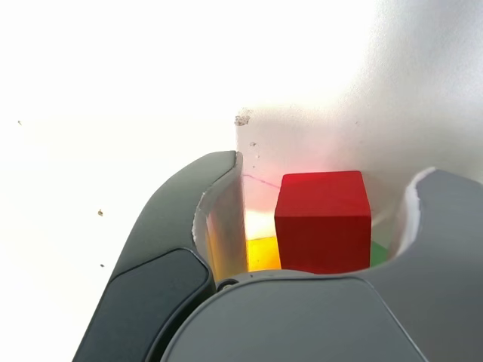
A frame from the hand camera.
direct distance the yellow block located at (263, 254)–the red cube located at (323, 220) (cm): 7
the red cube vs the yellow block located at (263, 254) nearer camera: red cube
